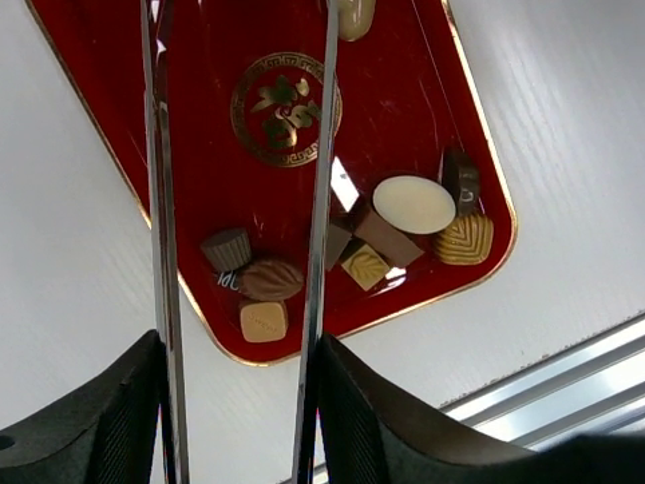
Q: The chocolate @ <270, 280> — real length?
A: 3.3 cm
Q: What's the length of the vector from the gold emblem @ <277, 94> to the chocolate @ <270, 280>?
A: 9.3 cm
Q: Ignore everything else; how wide is the chocolate @ <270, 280>?
A: 2.2 cm
Q: Based on this photo, what's the distance between the tan square @ <262, 320> and the red tray @ <411, 106>?
A: 13.3 cm
Q: Tell me the distance from the camera to the chocolate @ <270, 280>.
A: 27.3 cm
Q: Is the breadth of the tan square @ <262, 320> smaller than 1 cm?
A: no
